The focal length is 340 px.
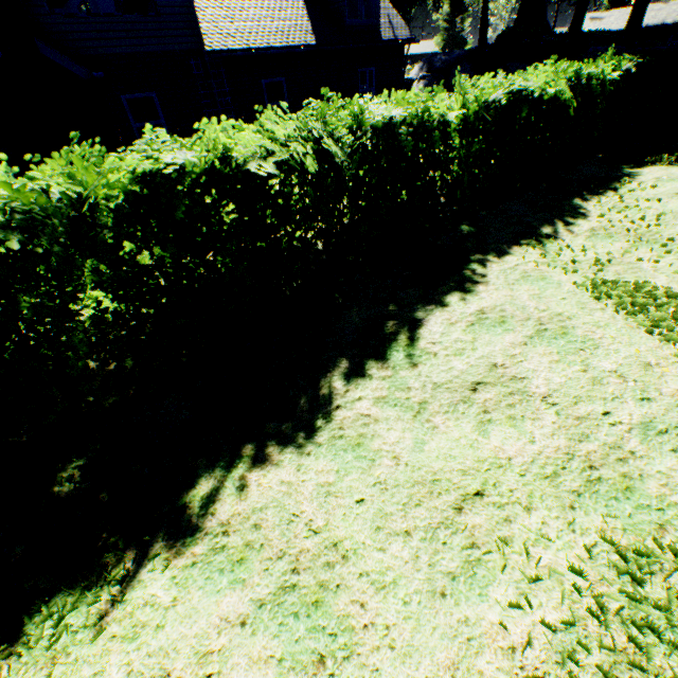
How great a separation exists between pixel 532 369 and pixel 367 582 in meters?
2.86

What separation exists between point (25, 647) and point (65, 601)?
11.8 inches

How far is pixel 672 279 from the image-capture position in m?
5.39

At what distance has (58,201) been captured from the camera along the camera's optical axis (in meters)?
3.35

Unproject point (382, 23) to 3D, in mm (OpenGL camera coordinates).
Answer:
(2000, 14338, -15422)

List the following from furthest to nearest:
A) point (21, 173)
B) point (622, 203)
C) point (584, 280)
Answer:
point (21, 173)
point (622, 203)
point (584, 280)

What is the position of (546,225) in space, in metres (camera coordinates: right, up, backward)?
(4.24, 2.33, -6.93)

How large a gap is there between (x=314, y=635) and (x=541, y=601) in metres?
1.63

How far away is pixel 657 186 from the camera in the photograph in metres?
8.05

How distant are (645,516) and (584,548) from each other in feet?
2.00

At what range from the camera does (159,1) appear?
10000 mm

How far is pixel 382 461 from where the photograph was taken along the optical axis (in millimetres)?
3383

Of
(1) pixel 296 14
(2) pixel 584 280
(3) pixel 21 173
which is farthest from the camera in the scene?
(1) pixel 296 14

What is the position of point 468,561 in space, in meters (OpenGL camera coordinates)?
(1.02, -1.75, -2.66)

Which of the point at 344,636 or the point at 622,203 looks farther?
the point at 622,203

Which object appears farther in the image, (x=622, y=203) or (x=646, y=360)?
(x=622, y=203)

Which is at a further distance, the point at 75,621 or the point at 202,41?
the point at 202,41

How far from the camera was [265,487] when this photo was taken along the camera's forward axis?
10.4 ft

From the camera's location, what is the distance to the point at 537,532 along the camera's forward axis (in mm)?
2773

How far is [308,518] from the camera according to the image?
2965 millimetres

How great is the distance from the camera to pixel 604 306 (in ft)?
15.2

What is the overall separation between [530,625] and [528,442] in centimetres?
152

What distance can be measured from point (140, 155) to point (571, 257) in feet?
21.6
